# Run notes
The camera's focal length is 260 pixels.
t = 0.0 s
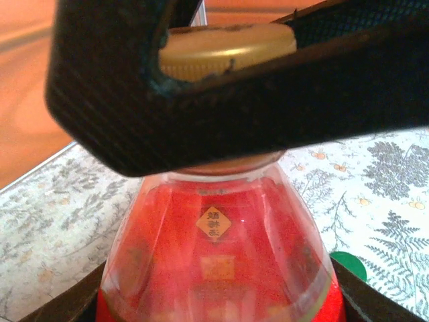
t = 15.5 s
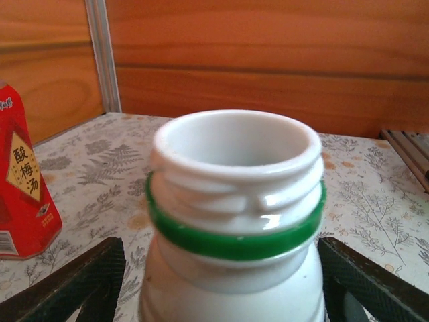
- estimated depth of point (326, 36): 55.8cm
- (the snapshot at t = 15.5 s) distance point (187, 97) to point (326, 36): 36.1cm
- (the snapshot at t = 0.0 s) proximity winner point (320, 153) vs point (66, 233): Point (66, 233)
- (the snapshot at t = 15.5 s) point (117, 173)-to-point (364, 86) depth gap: 14.8cm
